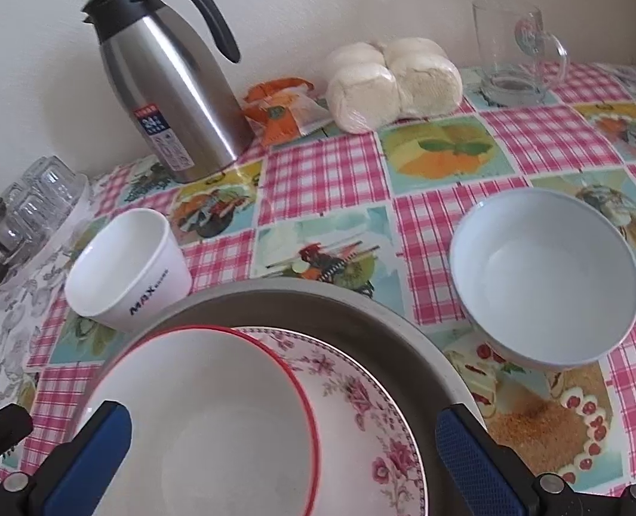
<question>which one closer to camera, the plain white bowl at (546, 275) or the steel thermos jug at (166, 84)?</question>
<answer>the plain white bowl</answer>
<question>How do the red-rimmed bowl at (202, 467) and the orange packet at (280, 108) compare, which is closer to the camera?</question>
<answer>the red-rimmed bowl</answer>
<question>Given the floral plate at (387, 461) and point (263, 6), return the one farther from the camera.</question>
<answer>point (263, 6)</answer>
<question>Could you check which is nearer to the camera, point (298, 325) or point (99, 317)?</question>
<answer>point (298, 325)</answer>
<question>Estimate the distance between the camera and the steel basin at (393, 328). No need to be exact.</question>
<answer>162 millimetres</answer>
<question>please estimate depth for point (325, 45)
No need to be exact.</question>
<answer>467 millimetres</answer>
